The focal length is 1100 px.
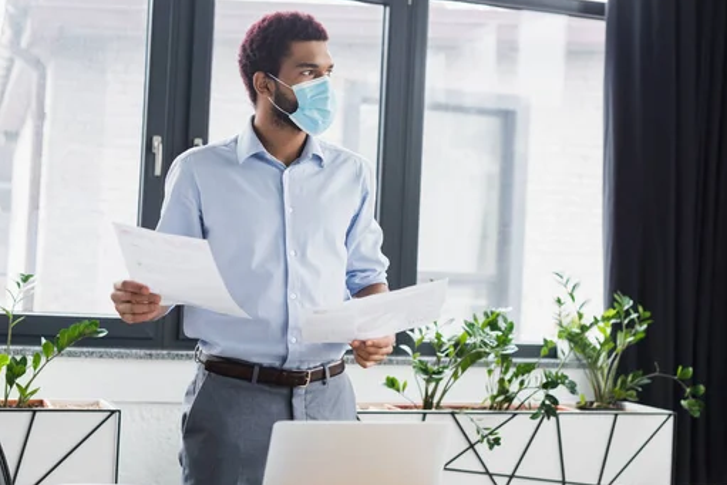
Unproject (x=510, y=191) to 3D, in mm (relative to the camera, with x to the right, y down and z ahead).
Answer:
(510, -178, 3819)

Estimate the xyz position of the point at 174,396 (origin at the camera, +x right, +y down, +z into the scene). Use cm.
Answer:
(-56, 45, 323)

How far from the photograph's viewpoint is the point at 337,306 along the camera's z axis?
6.45 feet

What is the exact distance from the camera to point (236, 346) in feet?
7.15

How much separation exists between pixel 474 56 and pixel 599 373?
1.15 m

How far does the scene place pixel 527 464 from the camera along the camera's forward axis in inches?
127

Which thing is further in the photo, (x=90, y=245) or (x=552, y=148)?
(x=552, y=148)

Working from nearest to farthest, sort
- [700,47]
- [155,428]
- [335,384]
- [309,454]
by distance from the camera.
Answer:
1. [309,454]
2. [335,384]
3. [155,428]
4. [700,47]

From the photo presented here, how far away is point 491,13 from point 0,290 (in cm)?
186

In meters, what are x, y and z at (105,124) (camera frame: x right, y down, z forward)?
(-0.78, -0.36, 3.32)

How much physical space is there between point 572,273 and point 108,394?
65.9 inches

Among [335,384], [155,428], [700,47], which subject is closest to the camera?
[335,384]

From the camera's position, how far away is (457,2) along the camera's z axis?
12.2 ft

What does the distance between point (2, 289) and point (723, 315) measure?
2.40m

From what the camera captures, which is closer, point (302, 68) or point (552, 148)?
point (302, 68)

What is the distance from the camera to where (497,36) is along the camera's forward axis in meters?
3.81

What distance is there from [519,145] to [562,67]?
33 cm

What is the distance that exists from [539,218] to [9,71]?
5.99 ft

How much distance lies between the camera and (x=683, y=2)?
376 centimetres

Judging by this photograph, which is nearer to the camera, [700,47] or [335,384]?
[335,384]

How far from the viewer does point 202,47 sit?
3.35 meters

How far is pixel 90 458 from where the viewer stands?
2790mm

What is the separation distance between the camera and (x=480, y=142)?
12.4 ft
